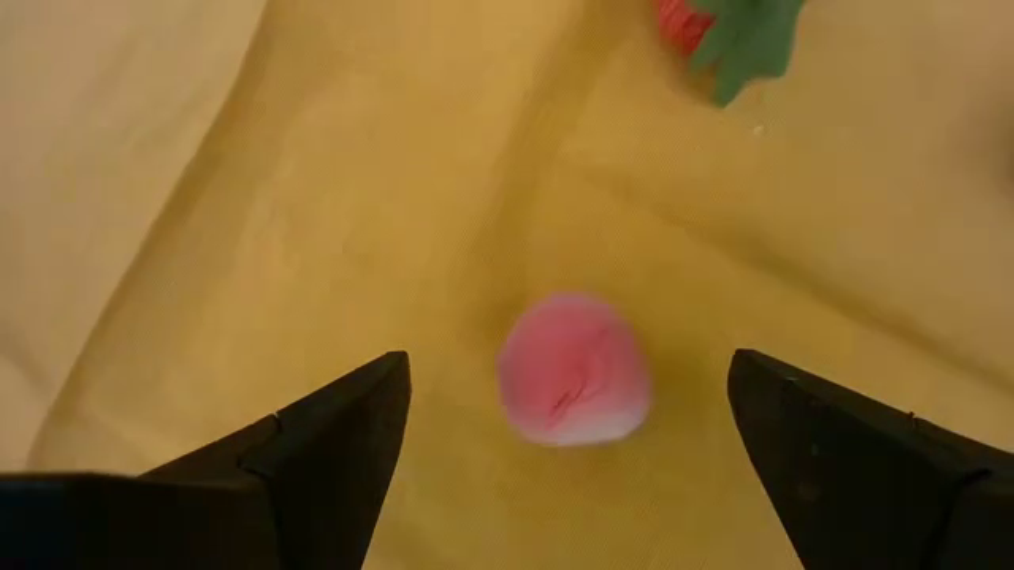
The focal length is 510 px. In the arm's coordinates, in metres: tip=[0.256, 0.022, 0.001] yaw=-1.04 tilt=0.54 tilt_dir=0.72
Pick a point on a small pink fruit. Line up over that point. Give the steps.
Small pink fruit: pixel (574, 369)
Spot straight below the gripper: (559, 379)
Error right in the picture ≈ 0.003 m
Error up in the picture ≈ 0.002 m
Picture right, in the arm's axes = (cos(yaw), sin(yaw)) = (cos(-1.04), sin(-1.04)) = (0.506, -0.862)
Picture up, in the arm's axes = (-sin(yaw), cos(yaw)) = (0.862, 0.506)
Move = error right × picture right + error up × picture up = 0.003 × (0.506, -0.862) + 0.002 × (0.862, 0.506) = (0.003, -0.002) m
Target = tip + move = (0.256, 0.022) + (0.003, -0.002) = (0.259, 0.020) m
Distance to move = √(0.003² + (-0.002)²) = 0.004 m
Lined up already (within 0.02 m)? 0.004 < 0.02, so yes
